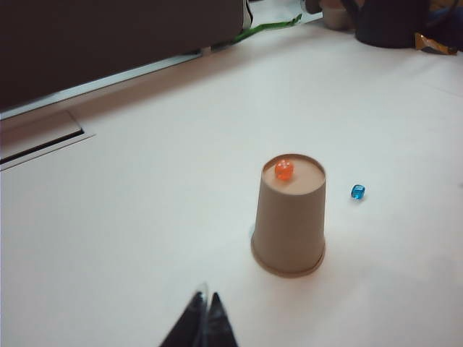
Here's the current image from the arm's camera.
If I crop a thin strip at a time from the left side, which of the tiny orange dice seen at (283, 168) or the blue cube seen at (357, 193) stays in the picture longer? the blue cube
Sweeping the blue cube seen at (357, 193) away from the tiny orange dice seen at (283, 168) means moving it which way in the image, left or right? right
